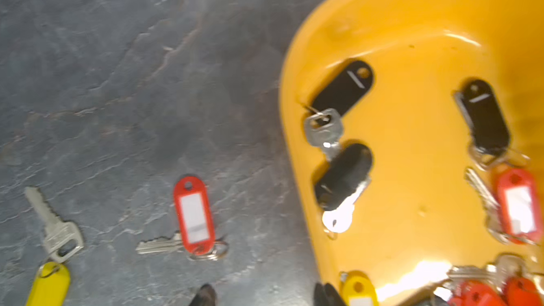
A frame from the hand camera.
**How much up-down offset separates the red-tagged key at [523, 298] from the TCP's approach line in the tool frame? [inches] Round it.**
down by 3 in

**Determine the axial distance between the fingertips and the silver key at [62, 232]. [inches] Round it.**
about 3 in

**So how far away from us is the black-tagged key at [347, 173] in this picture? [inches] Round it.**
about 7 in

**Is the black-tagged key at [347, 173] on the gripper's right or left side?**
right

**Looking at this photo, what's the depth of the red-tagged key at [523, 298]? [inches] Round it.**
about 7 in

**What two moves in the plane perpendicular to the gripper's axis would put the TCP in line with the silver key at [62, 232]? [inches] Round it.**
left by 5 in, down by 2 in

